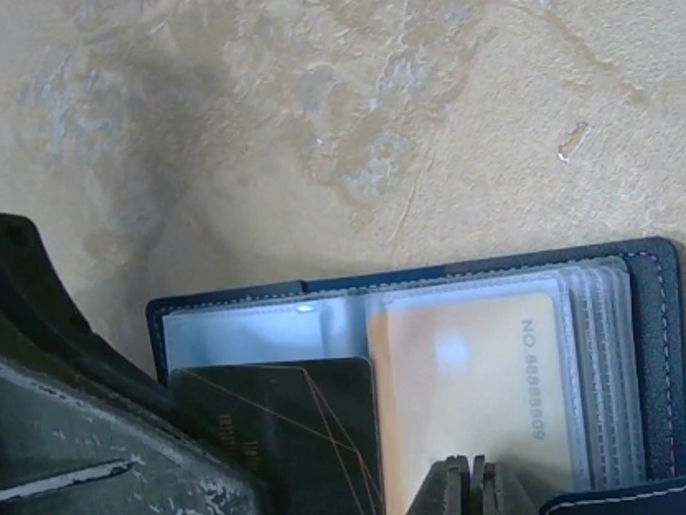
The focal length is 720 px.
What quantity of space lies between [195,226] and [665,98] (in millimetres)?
159

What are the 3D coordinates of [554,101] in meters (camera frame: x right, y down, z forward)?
(0.047, -0.035, 0.156)

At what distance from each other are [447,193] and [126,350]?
0.15 m

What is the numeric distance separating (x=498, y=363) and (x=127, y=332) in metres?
0.17

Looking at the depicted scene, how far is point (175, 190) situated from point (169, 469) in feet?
0.35

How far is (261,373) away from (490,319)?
7.1 cm

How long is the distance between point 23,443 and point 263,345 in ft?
0.20

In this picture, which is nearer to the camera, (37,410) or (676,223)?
(676,223)

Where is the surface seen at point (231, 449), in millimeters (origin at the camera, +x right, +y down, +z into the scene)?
(-28, 50, 191)

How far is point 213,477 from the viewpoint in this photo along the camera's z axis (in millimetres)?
178

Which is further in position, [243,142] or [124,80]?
[124,80]

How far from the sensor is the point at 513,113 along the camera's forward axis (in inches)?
6.44

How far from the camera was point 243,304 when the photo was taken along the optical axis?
0.21 m

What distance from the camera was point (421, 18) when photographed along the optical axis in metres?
0.18

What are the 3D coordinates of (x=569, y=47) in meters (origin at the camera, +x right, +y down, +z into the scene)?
(0.050, -0.046, 0.154)

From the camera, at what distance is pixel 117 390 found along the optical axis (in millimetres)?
197

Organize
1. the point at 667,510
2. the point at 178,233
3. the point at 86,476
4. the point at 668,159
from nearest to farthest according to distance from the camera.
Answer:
the point at 667,510 < the point at 668,159 < the point at 86,476 < the point at 178,233

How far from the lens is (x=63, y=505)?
0.617 feet

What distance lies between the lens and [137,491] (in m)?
0.18

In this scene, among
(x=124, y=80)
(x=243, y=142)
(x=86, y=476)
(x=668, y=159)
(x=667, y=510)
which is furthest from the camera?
(x=124, y=80)

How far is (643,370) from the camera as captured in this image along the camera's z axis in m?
0.13

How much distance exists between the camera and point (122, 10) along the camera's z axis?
0.915 ft

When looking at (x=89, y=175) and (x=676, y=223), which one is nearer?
(x=676, y=223)
